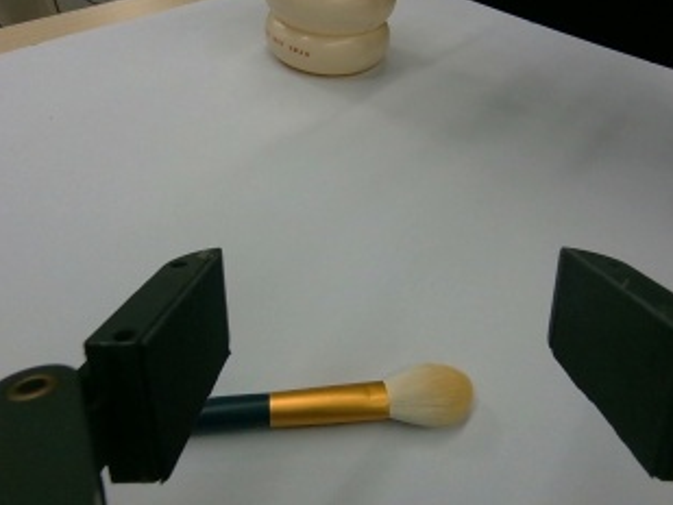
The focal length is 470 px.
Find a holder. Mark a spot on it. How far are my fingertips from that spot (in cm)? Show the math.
Where the fingertips would meet: pixel (392, 275), depth ≈ 11.4 cm
Holder: pixel (329, 25), depth ≈ 34.3 cm
Forward = object depth − fingertip depth = 34.3 − 11.4 = 22.9 cm
Right of the fingertips ≈ -2.6 cm
Down from the fingertips ≈ -16.7 cm
Distance = √(forward² + right² + down²) = √(22.9² + (-2.6)² + (-16.7)²) = 28.5 cm
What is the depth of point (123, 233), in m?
0.244
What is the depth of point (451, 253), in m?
0.259
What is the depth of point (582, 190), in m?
0.312
